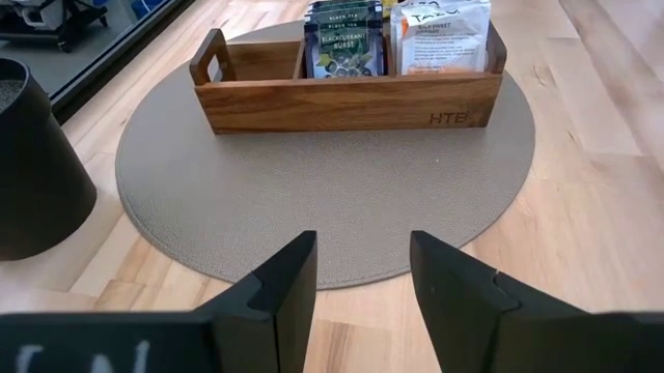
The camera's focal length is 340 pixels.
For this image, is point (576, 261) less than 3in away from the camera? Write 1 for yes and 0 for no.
0

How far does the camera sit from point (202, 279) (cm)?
21.2

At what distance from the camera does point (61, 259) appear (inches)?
9.0

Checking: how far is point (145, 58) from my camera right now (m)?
0.410

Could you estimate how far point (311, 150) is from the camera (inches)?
11.1

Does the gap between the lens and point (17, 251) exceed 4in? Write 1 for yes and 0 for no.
1

